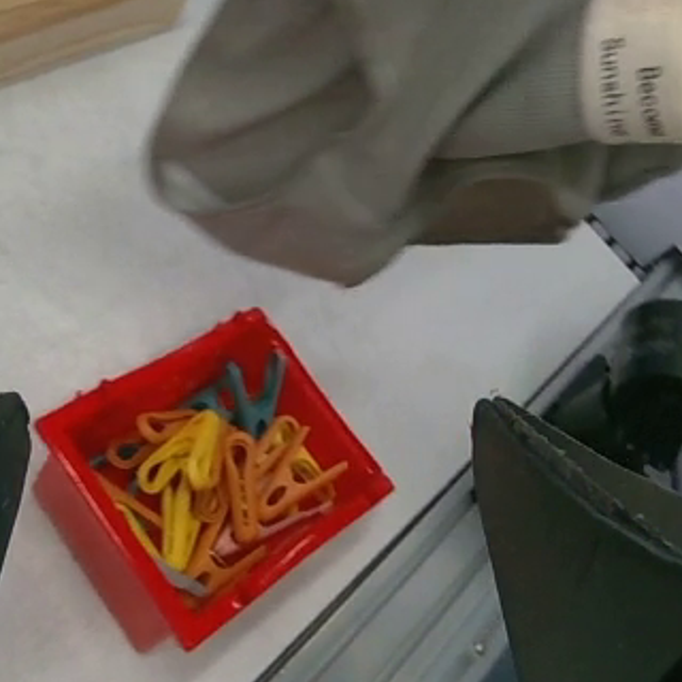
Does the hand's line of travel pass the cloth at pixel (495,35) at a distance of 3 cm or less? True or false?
false
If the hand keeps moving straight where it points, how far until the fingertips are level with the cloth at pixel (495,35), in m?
0.17 m
